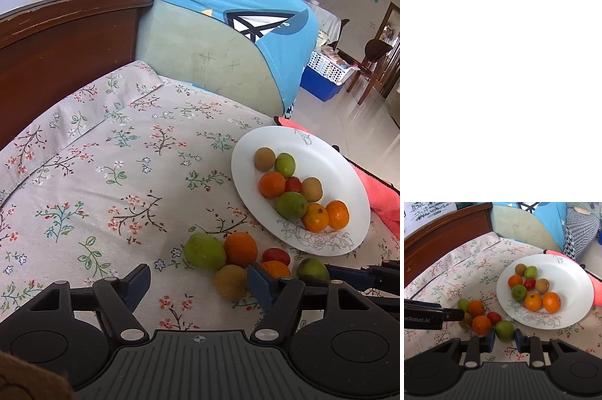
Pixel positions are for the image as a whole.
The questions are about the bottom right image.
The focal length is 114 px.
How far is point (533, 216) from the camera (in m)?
0.276
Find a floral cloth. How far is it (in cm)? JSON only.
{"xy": [469, 273], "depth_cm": 30.2}
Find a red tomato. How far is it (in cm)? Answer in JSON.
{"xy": [494, 317], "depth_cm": 18.8}
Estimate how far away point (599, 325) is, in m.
0.161
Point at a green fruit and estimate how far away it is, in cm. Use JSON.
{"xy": [505, 333], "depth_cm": 13.4}
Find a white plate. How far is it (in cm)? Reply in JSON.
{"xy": [573, 275], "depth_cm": 21.8}
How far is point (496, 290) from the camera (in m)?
0.235
